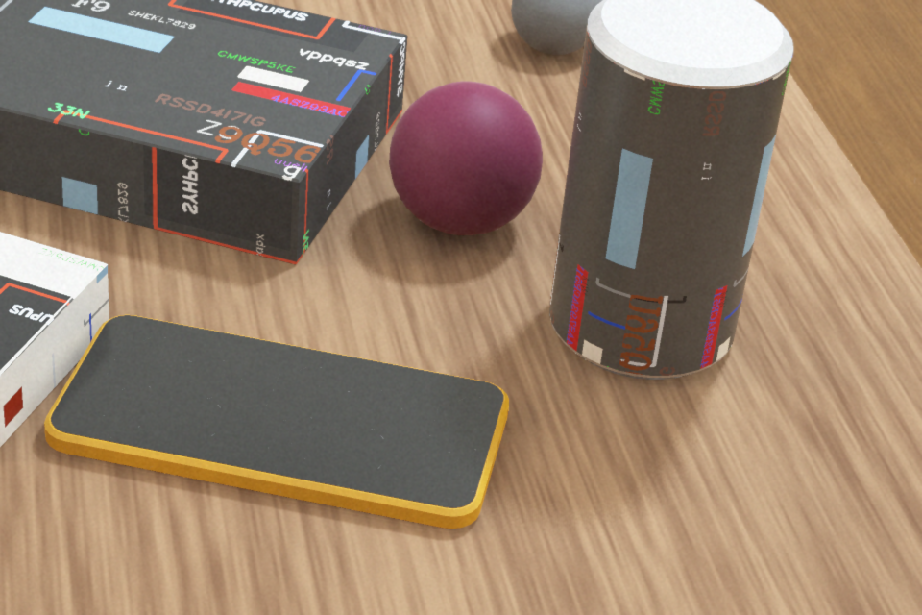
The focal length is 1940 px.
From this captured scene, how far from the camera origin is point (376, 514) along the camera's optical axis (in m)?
0.599

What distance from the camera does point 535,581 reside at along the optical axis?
58.3cm

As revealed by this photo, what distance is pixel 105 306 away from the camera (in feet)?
2.154

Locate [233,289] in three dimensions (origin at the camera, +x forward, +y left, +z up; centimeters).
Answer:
(68.9, 8.1, 0.6)

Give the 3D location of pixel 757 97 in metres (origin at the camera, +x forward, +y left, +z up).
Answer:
(0.604, -0.092, 0.065)

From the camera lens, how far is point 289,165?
0.689 metres

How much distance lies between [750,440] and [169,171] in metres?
0.227

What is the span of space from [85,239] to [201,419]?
120mm

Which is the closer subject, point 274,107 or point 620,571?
point 620,571

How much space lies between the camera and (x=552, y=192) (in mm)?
757

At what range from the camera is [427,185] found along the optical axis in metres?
0.697

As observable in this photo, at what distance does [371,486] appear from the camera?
59.9 cm

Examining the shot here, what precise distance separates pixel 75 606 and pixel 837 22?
1961mm

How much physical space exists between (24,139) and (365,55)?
136mm

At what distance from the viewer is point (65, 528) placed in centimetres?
58.5

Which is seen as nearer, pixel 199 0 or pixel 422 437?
pixel 422 437

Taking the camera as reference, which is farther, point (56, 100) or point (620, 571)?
point (56, 100)
